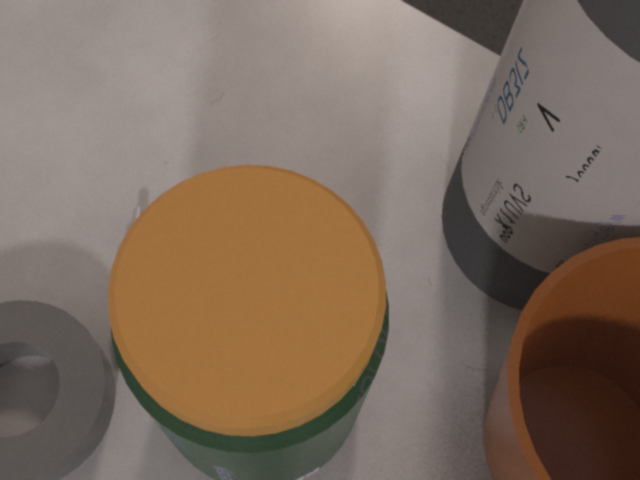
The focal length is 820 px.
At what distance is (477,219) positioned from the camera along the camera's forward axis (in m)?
0.279

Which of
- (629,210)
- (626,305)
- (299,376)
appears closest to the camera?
(299,376)

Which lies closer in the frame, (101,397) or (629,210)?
(629,210)

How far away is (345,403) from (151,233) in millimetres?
63

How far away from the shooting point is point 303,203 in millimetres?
200

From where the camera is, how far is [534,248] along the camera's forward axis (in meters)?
0.262

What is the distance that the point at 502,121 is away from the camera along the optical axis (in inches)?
9.29

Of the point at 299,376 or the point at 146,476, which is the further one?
the point at 146,476

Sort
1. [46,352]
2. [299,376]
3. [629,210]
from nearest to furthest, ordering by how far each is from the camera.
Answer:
[299,376] → [629,210] → [46,352]

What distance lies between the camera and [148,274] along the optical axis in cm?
19.2

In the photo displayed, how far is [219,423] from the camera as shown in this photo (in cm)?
18.1

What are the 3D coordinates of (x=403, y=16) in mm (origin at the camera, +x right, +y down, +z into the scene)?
(37, -98, 360)

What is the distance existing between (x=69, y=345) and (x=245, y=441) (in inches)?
4.26

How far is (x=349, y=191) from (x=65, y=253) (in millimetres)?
112

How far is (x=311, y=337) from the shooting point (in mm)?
187

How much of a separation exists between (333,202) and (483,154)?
7.6cm

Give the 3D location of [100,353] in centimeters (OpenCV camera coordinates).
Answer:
(-7.5, 3.9, 27.8)

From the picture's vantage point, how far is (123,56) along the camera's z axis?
347 mm

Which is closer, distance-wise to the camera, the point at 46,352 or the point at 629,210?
the point at 629,210

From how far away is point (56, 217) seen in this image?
1.041 ft

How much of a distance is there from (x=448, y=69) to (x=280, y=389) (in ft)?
0.685

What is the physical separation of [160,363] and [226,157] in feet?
0.520

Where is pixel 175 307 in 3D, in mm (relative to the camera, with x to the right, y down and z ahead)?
(-33, 16, 189)
